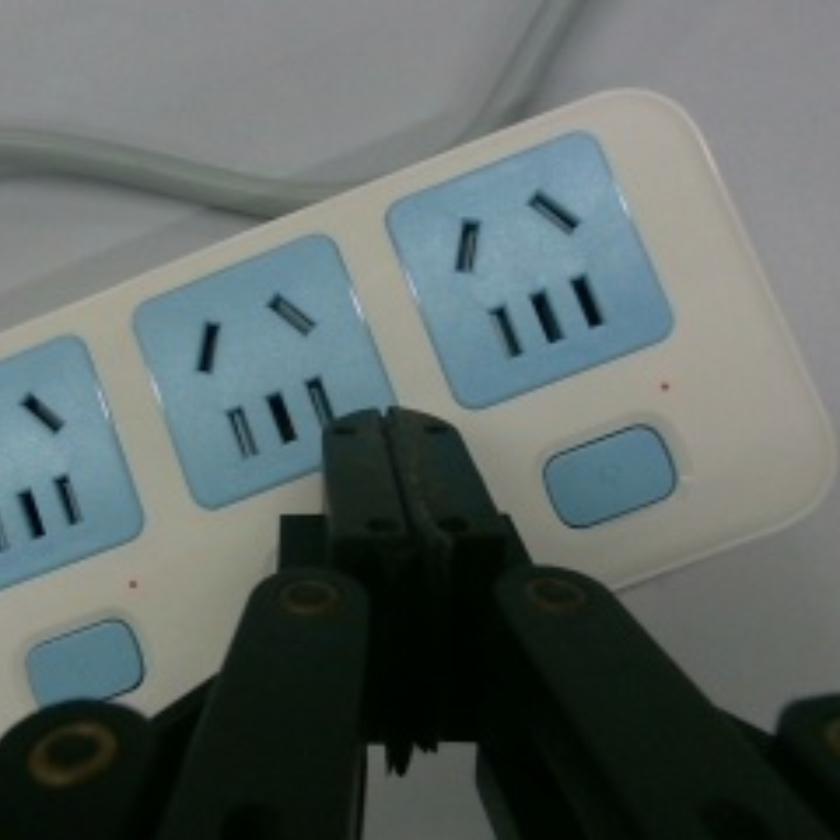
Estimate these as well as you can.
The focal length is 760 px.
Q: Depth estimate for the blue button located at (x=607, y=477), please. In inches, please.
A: approx. 4.3 in
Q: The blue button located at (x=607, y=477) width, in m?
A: approx. 0.011 m
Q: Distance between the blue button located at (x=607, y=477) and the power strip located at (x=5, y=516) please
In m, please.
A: approx. 0.091 m
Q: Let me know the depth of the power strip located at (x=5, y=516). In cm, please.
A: approx. 11.8 cm
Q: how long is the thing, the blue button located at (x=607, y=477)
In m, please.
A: approx. 0.018 m
